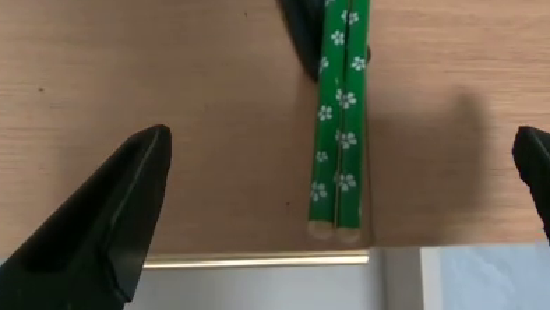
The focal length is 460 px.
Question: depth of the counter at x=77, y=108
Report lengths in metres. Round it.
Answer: Estimated at 0.18 metres.

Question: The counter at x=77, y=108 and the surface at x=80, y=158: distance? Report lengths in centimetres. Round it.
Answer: About 2 centimetres.

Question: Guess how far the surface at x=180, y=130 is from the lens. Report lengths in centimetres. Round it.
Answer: Roughly 18 centimetres from the viewpoint.

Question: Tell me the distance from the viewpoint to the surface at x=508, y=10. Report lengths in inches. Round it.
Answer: It's roughly 8 inches from the lens.

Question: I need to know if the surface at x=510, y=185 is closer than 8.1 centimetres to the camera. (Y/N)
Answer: N

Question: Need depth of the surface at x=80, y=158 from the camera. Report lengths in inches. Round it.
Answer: Estimated at 7 inches.

